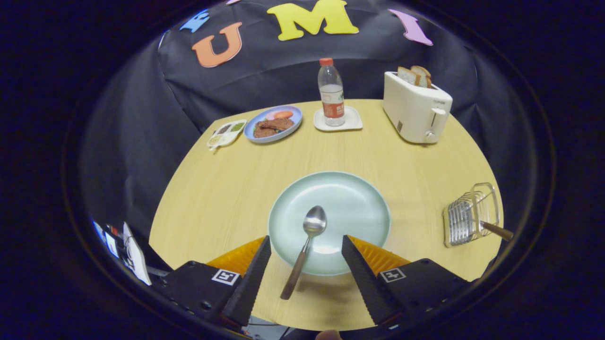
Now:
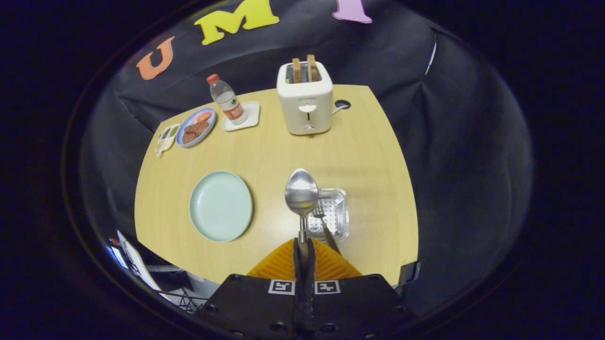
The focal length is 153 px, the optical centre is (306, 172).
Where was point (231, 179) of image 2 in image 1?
[352, 181]
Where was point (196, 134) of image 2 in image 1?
[276, 130]
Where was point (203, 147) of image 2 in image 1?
[288, 145]
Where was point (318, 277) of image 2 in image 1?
on the gripper
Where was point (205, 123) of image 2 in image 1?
[288, 120]
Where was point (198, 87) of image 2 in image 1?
[267, 88]
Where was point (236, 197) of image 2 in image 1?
[358, 210]
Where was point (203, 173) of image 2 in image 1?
[292, 176]
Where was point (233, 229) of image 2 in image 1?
hidden
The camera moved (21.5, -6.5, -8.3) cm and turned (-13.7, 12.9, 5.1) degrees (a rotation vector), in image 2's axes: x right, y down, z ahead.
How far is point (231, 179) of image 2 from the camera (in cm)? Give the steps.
In image 1: (352, 181)
Lens distortion: too large to triangulate
Depth ≈ 36.7 cm
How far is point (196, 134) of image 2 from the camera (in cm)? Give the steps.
In image 1: (276, 130)
Lens distortion: too large to triangulate
Depth ≈ 44.2 cm
